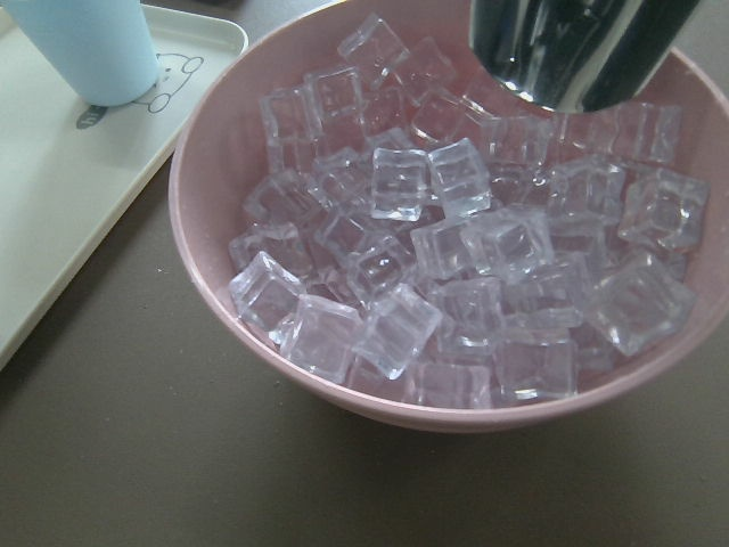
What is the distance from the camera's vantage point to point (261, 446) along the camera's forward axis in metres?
0.236

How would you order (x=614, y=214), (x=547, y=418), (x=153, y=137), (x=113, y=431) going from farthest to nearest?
(x=153, y=137), (x=113, y=431), (x=614, y=214), (x=547, y=418)

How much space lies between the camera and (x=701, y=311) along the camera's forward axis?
0.157 metres

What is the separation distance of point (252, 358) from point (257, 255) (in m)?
0.079

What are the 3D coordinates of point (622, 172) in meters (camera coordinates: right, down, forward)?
(0.105, -0.042, 0.215)

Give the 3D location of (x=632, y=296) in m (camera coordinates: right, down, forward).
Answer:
(0.088, 0.007, 0.174)

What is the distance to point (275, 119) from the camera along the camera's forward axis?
0.764 feet

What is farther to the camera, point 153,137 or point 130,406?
point 153,137

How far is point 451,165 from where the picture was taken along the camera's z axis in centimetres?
22.0

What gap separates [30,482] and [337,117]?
0.705ft

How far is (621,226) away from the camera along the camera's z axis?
8.02 inches

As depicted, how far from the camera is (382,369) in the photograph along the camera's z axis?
182 mm

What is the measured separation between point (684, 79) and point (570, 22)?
8.7 cm

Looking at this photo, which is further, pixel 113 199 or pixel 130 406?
pixel 113 199

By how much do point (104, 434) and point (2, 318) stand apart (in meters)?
0.094

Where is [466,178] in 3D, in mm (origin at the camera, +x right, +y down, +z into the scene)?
(42, -40, 218)

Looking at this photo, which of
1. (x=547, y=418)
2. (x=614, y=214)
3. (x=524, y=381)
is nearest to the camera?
(x=547, y=418)

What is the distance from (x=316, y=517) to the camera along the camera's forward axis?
0.219 meters

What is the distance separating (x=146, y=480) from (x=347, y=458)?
0.292 ft

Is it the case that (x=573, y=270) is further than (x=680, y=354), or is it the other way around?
(x=573, y=270)

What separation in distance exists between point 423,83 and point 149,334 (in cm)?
18.5

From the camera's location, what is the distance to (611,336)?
0.577 ft

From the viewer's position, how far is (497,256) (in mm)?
191
